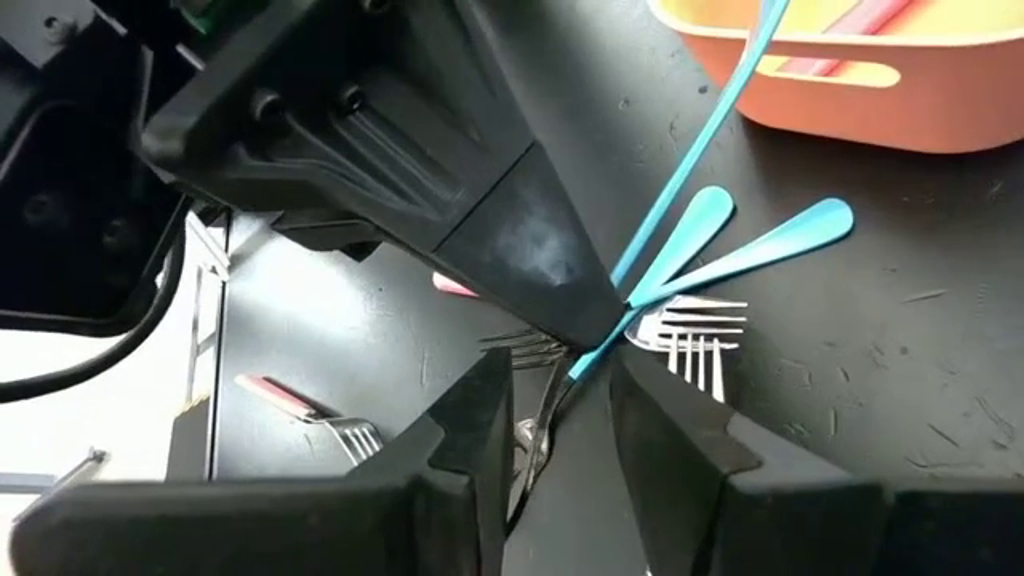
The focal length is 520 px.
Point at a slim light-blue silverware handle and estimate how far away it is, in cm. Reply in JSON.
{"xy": [709, 210], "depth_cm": 24.0}
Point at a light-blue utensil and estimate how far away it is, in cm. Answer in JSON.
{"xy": [823, 223], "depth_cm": 20.9}
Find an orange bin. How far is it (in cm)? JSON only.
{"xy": [922, 90], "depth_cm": 16.6}
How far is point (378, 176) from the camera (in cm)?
9.3
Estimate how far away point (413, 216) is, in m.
0.092
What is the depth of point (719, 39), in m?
0.188
